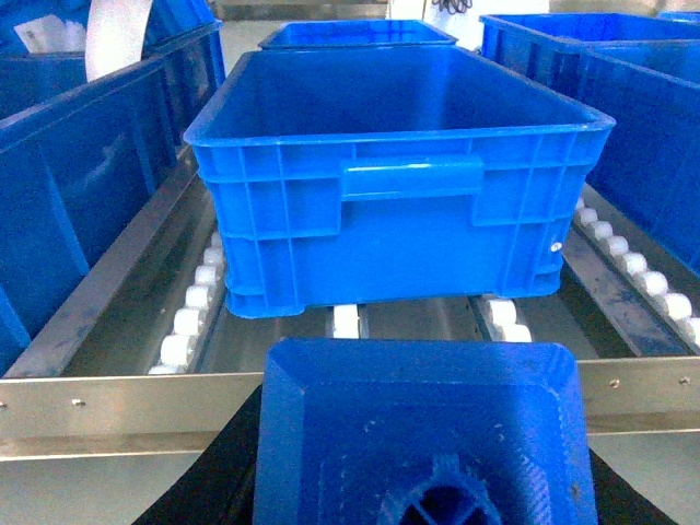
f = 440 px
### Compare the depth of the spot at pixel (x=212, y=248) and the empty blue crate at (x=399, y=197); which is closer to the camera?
the empty blue crate at (x=399, y=197)

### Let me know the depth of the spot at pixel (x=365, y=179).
30.6 cm

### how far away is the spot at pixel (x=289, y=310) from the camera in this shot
38.1 cm

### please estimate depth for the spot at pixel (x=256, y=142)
29.4 cm

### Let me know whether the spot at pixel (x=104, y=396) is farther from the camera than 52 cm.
no

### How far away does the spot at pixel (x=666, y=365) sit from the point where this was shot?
33.1 cm

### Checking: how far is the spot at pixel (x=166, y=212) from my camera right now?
53.2 cm

